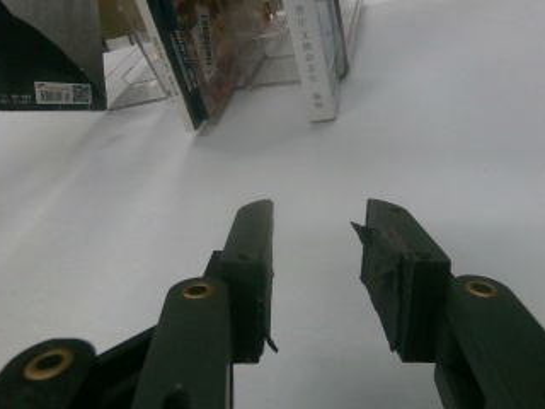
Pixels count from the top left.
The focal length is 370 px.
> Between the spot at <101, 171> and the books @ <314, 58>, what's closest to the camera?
books @ <314, 58>
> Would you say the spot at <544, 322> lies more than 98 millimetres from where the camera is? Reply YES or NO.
YES
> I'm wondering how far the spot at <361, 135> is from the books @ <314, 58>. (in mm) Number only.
53
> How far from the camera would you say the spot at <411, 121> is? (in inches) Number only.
8.5
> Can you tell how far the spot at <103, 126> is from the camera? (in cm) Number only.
33.9
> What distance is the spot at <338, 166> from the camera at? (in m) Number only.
0.210
